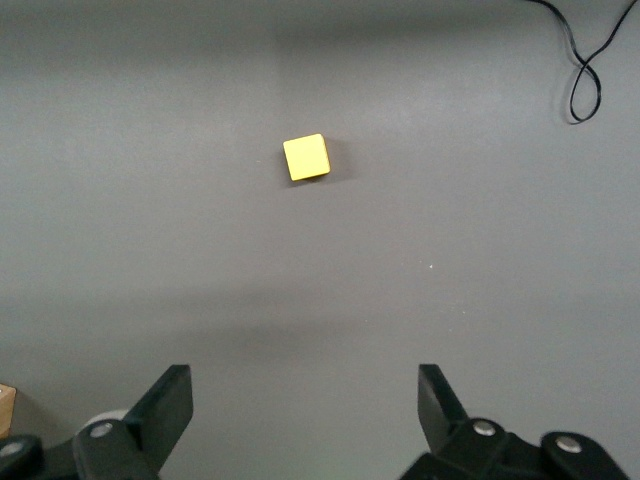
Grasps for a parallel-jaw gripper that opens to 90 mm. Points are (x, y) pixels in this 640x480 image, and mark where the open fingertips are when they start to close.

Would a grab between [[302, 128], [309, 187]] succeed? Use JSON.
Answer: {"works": true}

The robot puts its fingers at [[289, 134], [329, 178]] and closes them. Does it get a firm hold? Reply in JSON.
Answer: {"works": true}

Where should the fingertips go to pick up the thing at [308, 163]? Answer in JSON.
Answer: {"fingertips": [[283, 164], [334, 152]]}

